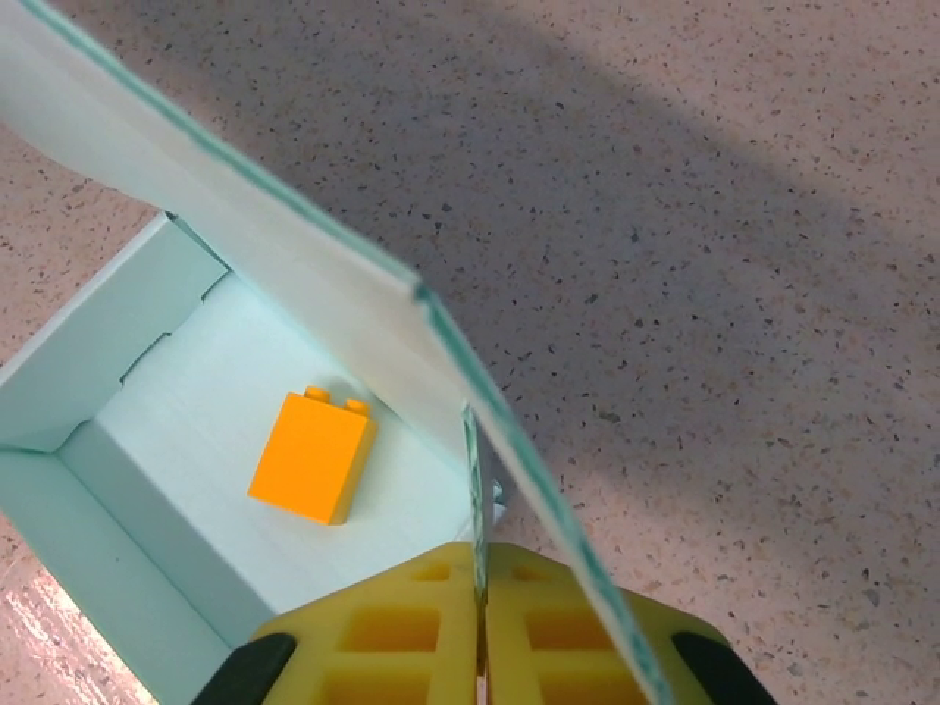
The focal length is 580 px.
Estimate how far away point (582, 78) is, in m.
0.26
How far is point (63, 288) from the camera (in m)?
0.24
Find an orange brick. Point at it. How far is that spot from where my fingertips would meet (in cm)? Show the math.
Where the fingertips would meet: pixel (480, 572), depth: about 9.3 cm
Orange brick: pixel (312, 457), depth: about 19.8 cm
Forward = object depth - fingertip depth = 19.8 - 9.3 = 10.5 cm
Right of the fingertips: about -5.6 cm
Down from the fingertips: about -0.1 cm
Total distance = sqrt(forward^2 + right^2 + down^2) = sqrt(10.5^2 + (-5.6)^2 + (-0.1)^2) = 11.9 cm
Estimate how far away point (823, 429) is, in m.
0.20
